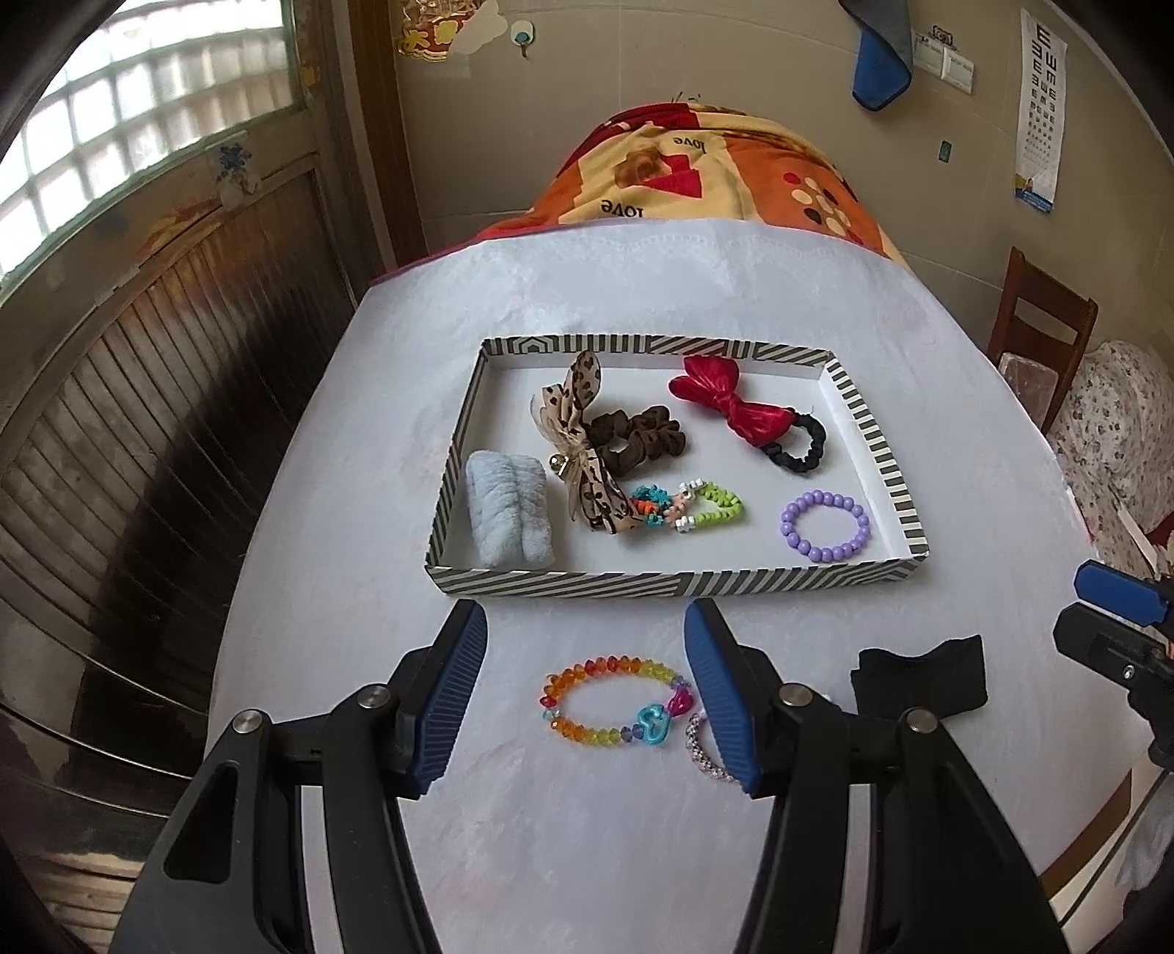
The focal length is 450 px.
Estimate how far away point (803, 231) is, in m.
0.452
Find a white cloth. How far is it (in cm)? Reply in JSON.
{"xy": [548, 842], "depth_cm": 18.2}
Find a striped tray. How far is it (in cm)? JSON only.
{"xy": [800, 379], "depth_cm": 39.5}
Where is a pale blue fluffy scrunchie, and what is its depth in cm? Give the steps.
Location: (503, 485)
Endpoints: (470, 513), (546, 505)
Apparent size = √((546 − 470)² + (513 − 505)²) = 76 px
True size ≈ 4.7 cm
Distance from the camera = focal length × true size / apparent size = 450 × 4.7 / 76 = 27.8 cm
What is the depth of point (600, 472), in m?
0.294
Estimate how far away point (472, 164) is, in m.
0.622
